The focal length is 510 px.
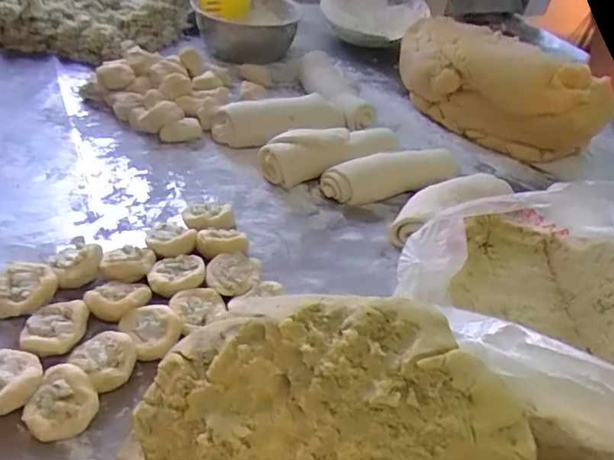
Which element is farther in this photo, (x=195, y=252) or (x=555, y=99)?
(x=555, y=99)

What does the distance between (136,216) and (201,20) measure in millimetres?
405

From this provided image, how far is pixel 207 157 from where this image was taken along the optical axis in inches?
26.17

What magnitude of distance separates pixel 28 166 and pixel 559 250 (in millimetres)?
607

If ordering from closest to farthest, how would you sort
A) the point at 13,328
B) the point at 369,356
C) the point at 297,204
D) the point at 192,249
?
the point at 369,356 < the point at 13,328 < the point at 192,249 < the point at 297,204

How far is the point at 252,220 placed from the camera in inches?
23.16

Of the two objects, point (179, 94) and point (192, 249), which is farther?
point (179, 94)

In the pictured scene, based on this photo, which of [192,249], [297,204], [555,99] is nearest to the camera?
[192,249]

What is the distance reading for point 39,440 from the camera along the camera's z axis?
1.217ft

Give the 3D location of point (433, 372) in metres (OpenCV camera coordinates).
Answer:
(0.079, 0.090, 0.319)

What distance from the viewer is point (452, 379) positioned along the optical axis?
1.037ft

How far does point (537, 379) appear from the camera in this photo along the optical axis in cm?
35.0

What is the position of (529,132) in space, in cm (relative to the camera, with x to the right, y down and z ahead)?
(32.1, -14.1, 73.3)

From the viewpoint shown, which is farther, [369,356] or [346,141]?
[346,141]

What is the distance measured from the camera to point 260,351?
34.1 centimetres

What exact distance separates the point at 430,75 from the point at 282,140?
0.279 meters

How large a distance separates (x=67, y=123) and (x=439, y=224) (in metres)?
0.529

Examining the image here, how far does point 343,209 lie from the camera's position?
0.632 meters

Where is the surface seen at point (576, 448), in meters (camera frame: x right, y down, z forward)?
(0.176, 0.142, 0.333)

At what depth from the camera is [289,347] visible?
0.339 meters

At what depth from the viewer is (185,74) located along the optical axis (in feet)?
2.389

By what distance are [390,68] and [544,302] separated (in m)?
0.589

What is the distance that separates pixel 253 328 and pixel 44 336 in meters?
0.192
